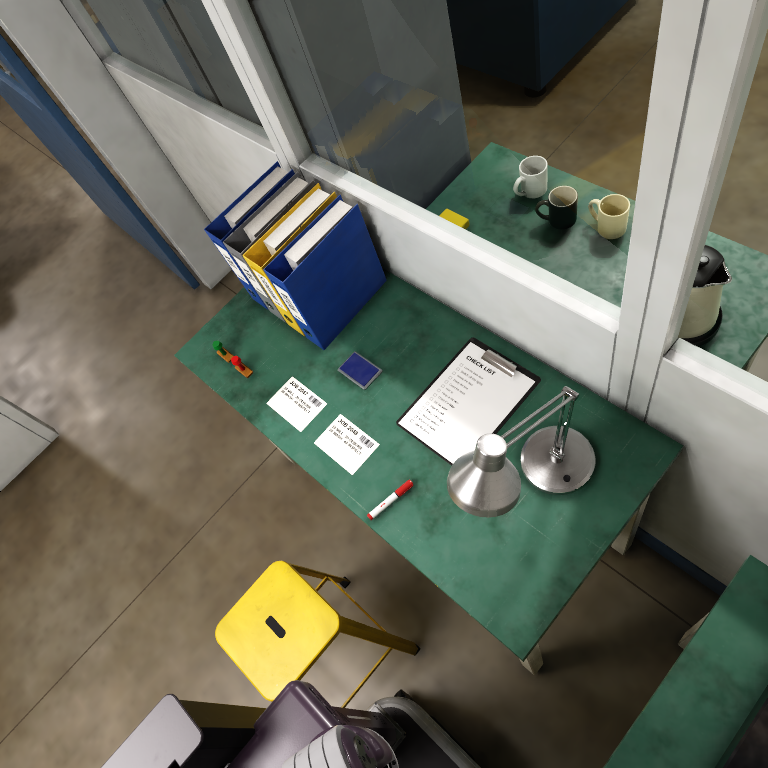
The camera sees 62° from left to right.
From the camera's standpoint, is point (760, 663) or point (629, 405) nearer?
point (760, 663)

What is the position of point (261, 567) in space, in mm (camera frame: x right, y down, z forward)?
(-474, 711, 2469)

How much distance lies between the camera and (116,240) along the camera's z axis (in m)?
3.601

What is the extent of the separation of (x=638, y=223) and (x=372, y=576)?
1.708m

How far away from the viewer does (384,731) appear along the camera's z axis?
1733 mm

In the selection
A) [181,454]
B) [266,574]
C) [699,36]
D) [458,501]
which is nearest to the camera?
[699,36]

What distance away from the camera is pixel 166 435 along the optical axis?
2.875 metres

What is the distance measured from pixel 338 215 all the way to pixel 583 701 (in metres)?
1.653

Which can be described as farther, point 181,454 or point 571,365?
point 181,454

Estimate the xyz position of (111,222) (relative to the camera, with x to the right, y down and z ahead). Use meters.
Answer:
(-1.577, -0.934, 3.688)

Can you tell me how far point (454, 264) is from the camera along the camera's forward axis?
5.169 ft

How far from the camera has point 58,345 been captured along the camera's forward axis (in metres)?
3.313

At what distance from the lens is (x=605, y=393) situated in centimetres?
153.9

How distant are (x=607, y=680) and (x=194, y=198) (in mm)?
2525

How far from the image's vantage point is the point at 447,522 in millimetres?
1497

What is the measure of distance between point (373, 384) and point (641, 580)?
1.174 meters

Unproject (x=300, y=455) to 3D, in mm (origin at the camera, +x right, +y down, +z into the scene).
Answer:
(-220, 188, 1676)

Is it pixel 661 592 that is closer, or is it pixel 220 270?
pixel 661 592

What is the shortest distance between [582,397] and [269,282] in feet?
2.756

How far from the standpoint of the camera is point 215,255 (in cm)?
314.6

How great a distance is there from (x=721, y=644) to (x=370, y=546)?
1.361 meters

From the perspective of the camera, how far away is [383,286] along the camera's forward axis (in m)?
1.879

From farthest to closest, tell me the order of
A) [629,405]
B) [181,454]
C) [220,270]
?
[220,270] → [181,454] → [629,405]
